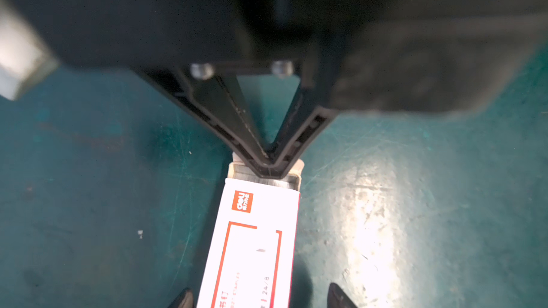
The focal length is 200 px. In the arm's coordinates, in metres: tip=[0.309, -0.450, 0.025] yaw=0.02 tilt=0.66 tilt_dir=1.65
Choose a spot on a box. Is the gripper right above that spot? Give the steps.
Box: at (250, 257)
Going straight down, the gripper lands at: (257, 292)
Error right in the picture ~ -0.004 m
Error up in the picture ~ 0.015 m
Picture right, in the arm's axes = (cos(yaw), sin(yaw)) = (cos(0.02), sin(0.02)) = (1.000, 0.020)
Picture up, in the arm's axes = (-sin(yaw), cos(yaw)) = (-0.020, 1.000)
Move = error right * picture right + error up * picture up = -0.004 * (1.000, 0.020) + 0.015 * (-0.020, 1.000) = (-0.004, 0.015) m
Target = tip + move = (0.309, -0.450) + (-0.004, 0.015) = (0.305, -0.435) m
Distance to move = sqrt((-0.004)**2 + 0.015**2) = 0.016 m
Lined up (within 0.02 m)? 0.016 < 0.02, so yes
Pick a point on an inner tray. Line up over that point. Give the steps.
Inner tray: at (297, 173)
Going straight down, the gripper lands at: (257, 292)
Error right in the picture ~ 0.021 m
Error up in the picture ~ 0.053 m
Picture right, in the arm's axes = (cos(yaw), sin(yaw)) = (cos(0.02), sin(0.02)) = (1.000, 0.020)
Picture up, in the arm's axes = (-sin(yaw), cos(yaw)) = (-0.020, 1.000)
Move = error right * picture right + error up * picture up = 0.021 * (1.000, 0.020) + 0.053 * (-0.020, 1.000) = (0.020, 0.053) m
Target = tip + move = (0.309, -0.450) + (0.020, 0.053) = (0.329, -0.397) m
Distance to move = sqrt(0.020**2 + 0.053**2) = 0.057 m
Already lined up (within 0.02 m)? 0.057 >= 0.02, so no
